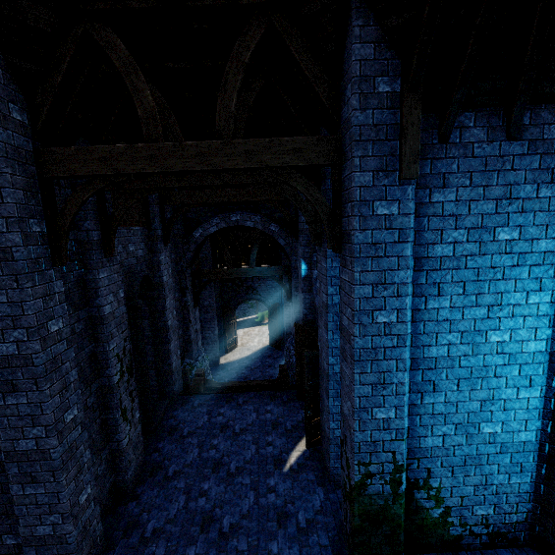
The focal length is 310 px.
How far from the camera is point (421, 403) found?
5.01 m

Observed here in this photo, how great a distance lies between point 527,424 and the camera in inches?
204

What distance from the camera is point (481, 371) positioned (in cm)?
498

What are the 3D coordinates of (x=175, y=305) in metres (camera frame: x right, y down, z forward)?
(-3.99, 1.12, 12.12)

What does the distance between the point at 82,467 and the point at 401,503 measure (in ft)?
17.2

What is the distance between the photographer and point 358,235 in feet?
14.0

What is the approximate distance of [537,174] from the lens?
14.9ft

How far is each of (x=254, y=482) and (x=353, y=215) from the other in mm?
6396

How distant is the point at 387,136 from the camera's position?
161 inches

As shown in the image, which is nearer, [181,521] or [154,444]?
[181,521]

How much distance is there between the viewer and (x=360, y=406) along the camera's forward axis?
15.3ft

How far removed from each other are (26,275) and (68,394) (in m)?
2.03

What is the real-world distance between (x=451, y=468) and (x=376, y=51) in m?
6.27

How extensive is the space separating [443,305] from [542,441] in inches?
116

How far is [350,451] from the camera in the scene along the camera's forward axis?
4.96m

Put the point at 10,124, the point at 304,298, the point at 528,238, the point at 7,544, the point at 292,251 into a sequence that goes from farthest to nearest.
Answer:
1. the point at 292,251
2. the point at 304,298
3. the point at 7,544
4. the point at 528,238
5. the point at 10,124

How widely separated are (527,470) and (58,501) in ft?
24.8

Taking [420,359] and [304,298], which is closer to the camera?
[420,359]

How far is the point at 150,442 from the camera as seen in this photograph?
8.55 metres

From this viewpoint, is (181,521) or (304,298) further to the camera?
(304,298)

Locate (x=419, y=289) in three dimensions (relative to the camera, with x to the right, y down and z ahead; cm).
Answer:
(210, 18, 472)

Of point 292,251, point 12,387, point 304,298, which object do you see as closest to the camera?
point 12,387

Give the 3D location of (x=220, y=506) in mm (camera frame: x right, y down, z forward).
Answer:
(-1203, 4820, 6493)
